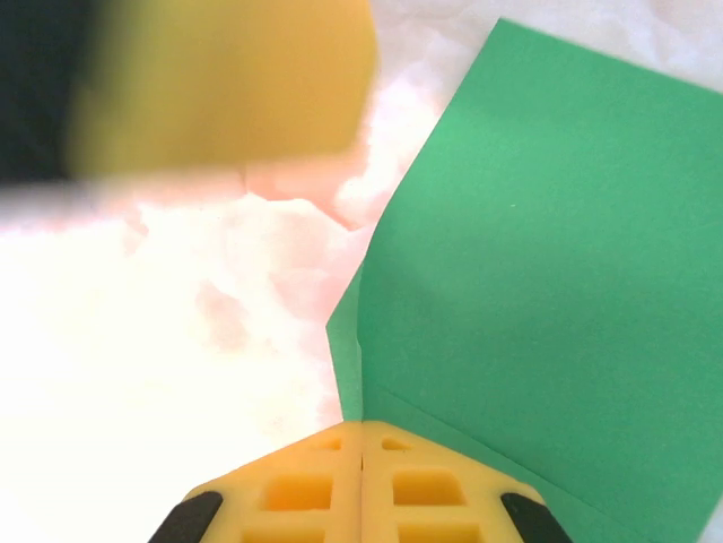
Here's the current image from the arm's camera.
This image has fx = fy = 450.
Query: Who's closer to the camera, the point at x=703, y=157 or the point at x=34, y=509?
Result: The point at x=703, y=157
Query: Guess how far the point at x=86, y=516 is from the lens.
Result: Roughly 0.131 metres
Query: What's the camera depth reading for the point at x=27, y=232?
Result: Roughly 0.144 metres
